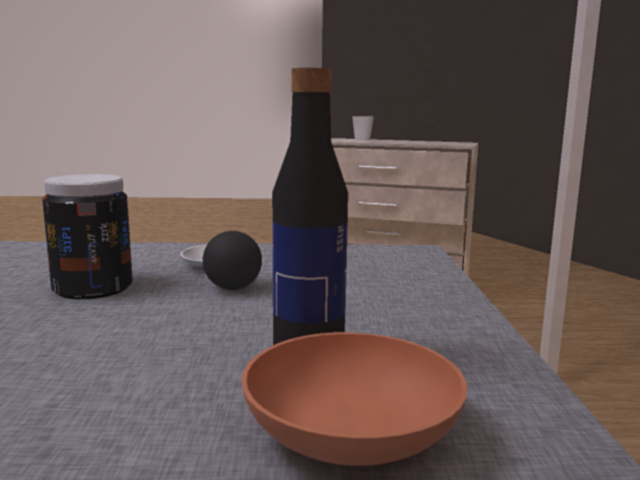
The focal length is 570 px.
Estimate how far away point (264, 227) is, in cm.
390.7
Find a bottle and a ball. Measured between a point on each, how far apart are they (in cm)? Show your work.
Bottle: pixel (309, 218), depth: about 42.5 cm
Ball: pixel (232, 260), depth: about 61.2 cm
Gap across the image: about 9.4 cm
Depth gap = 61.2 - 42.5 = 18.7 cm
Straight-line distance = sqrt(gap across the image^2 + depth gap^2) = sqrt(9.4^2 + 18.7^2) = 20.9 cm
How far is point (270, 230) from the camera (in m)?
3.817
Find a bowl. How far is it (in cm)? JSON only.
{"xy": [354, 396], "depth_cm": 40.6}
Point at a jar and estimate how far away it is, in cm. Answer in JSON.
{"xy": [87, 235], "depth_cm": 59.0}
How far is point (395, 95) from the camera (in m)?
4.487
